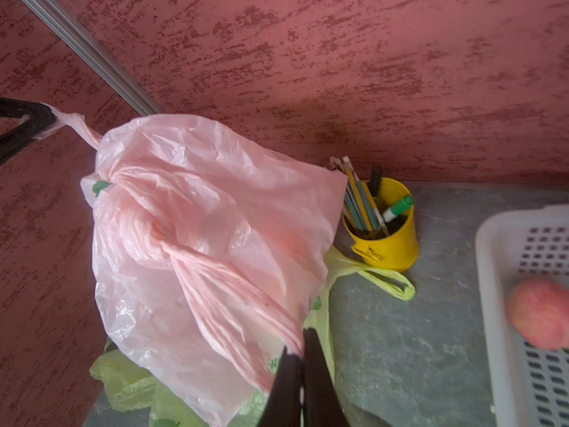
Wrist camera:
Operator: Does the camera see the point at (345, 17) from a shorter distance than the basket at (487, 295)?
1. Yes
2. No
Robot: 2.
Operator: What's the distance from my viewpoint to the pink fruit at (550, 314)?
1. 14.1 centimeters
2. 9.0 centimeters
3. 22.1 centimeters
Robot: 3.
Operator: Does the point at (24, 180) or the point at (357, 183) sit farther from the camera?
1. the point at (24, 180)
2. the point at (357, 183)
Robot: 1.
Operator: what depth is the point at (45, 233) at
1. 48.5 centimeters
2. 14.1 centimeters
3. 26.2 centimeters
4. 7.6 centimeters
Robot: 1.
Operator: Estimate the distance from the camera to the point at (426, 349).
1. 31.0 centimeters
2. 18.4 centimeters
3. 52.3 centimeters
Robot: 1.
Operator: Using depth, how far is the basket at (487, 295) from the pink fruit at (550, 314)?
1. 67.4 centimeters
2. 30.6 centimeters
3. 13.9 centimeters
4. 6.3 centimeters
Robot: 4.
Operator: How far does the point at (383, 335) lie from the point of view of this shot?
1. 17.4 centimeters
2. 34.2 centimeters
Robot: 2.
Operator: Is distance camera to the point at (447, 40) smaller than 10 centimeters?
1. Yes
2. No
Robot: 2.
